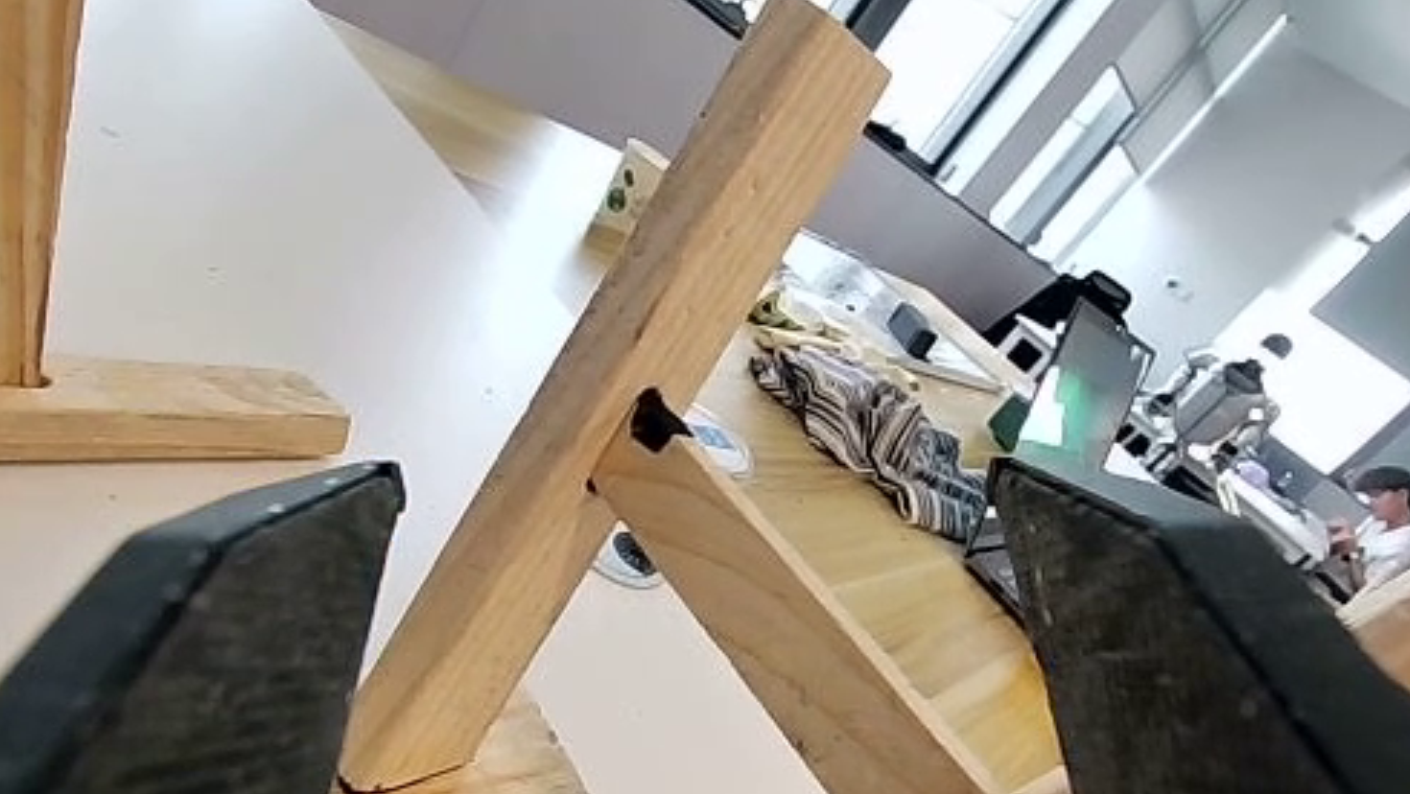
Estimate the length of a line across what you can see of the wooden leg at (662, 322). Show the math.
Physical size ≈ 21.1 cm
Edges: (389, 786), (838, 26)
Size in pixels = √((838 - 389)² + (786 - 26)²) = 883 px
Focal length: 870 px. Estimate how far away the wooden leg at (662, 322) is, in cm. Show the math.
Depth = focal length · physical size / size in pixels = 870 · 21.1 / 883 = 20.8 cm
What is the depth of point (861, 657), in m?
0.167
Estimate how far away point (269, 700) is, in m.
0.074
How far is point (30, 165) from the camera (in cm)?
23.0
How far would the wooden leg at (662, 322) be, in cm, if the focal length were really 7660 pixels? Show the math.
Depth = focal length · physical size / size in pixels = 7660 · 21.1 / 883 = 183.0 cm
